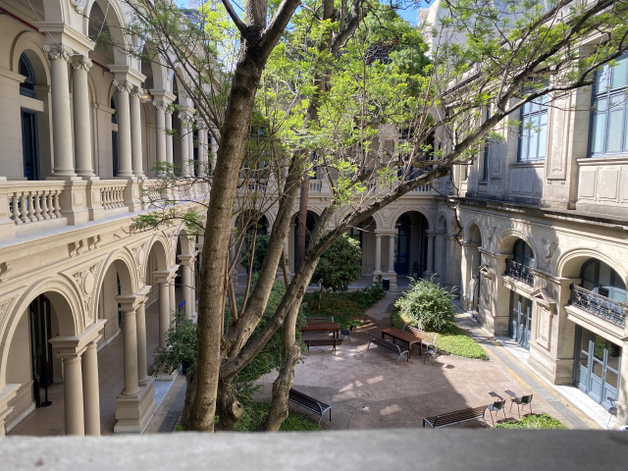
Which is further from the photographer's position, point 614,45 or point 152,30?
point 614,45

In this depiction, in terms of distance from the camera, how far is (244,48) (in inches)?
205

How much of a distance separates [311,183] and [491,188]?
34.8 feet

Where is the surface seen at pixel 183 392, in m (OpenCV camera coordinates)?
(-3.93, 4.70, 14.55)

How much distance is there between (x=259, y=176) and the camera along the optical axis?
28.7ft

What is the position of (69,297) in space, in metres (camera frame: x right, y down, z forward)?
(-4.50, 1.15, 8.91)

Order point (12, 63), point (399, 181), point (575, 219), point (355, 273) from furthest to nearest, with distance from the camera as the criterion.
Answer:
1. point (355, 273)
2. point (575, 219)
3. point (12, 63)
4. point (399, 181)

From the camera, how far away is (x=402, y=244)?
3228 centimetres

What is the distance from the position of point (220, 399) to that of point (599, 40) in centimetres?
1407

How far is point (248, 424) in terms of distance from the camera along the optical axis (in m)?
10.6

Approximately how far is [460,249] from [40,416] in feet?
66.1

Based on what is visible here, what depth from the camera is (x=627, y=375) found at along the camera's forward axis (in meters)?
12.2

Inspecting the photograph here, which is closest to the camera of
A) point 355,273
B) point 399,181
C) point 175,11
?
point 175,11

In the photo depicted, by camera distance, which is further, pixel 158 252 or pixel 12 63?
pixel 158 252

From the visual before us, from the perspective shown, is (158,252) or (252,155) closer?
(252,155)

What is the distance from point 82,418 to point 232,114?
292 inches

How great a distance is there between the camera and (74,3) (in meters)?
8.84

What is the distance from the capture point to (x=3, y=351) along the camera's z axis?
700 centimetres

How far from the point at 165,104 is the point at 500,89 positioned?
433 inches

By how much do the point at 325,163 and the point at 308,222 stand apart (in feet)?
77.7

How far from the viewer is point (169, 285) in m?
15.5

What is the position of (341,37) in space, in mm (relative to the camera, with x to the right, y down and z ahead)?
(470, -3324, 8148)

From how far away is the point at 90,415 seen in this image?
9.91m
